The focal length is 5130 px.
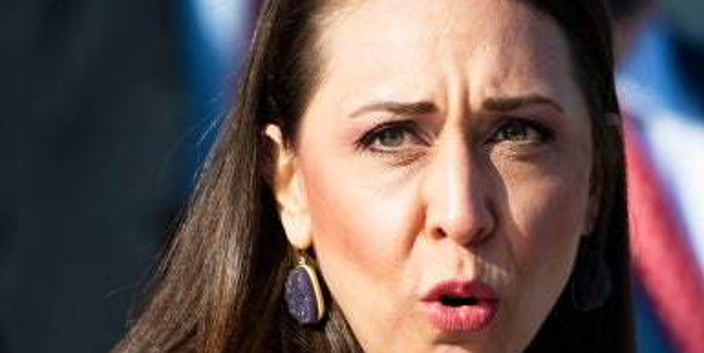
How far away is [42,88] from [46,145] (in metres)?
0.10

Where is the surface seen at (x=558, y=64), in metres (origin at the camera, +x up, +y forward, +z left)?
(0.12, 5.54, -0.22)

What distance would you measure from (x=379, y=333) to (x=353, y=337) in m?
0.24

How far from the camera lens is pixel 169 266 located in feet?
19.7

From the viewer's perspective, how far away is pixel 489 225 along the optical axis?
526 centimetres

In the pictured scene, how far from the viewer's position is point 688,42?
9801mm

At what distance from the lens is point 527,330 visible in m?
5.47

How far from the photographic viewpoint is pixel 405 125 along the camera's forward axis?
534 cm

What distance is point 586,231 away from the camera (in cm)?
583

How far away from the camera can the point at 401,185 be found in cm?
529

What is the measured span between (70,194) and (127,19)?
1.06 feet

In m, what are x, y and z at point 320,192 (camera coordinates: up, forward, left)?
(-0.02, 5.48, 0.03)

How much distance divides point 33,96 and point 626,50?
1.07m

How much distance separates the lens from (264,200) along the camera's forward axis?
226 inches

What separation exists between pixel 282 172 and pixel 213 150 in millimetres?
228

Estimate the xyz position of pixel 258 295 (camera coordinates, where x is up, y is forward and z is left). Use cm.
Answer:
(-13, 572, 10)

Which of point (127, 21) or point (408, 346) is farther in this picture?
point (127, 21)

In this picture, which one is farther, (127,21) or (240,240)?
(127,21)

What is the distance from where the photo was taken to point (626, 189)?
19.6 feet

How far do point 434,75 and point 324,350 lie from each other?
1.59ft

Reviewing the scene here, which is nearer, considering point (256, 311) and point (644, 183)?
point (256, 311)
